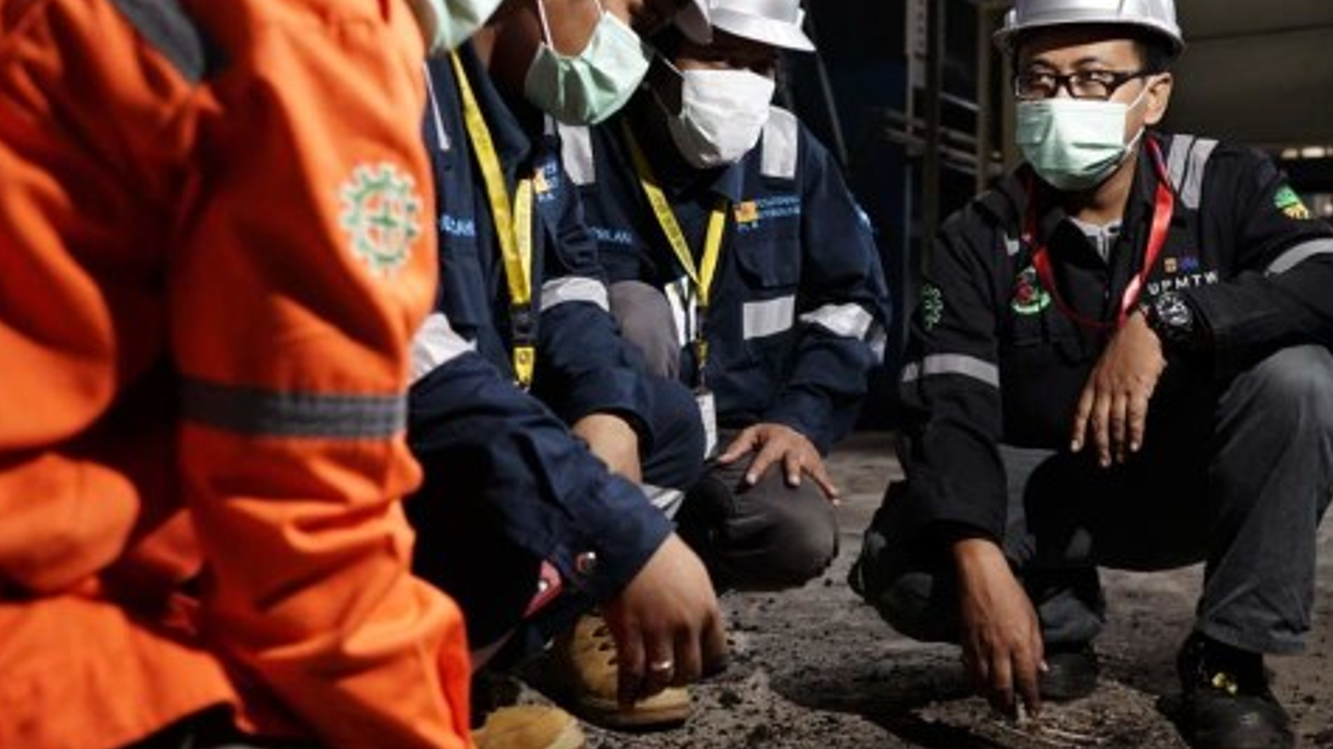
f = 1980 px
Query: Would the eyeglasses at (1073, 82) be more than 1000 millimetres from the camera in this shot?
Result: yes
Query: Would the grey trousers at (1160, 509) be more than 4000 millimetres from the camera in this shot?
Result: no
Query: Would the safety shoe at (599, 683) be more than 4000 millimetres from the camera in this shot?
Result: no
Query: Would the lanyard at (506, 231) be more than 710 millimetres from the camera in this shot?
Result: yes
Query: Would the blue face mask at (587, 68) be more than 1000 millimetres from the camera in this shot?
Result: yes
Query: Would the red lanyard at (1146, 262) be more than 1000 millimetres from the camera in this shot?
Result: yes
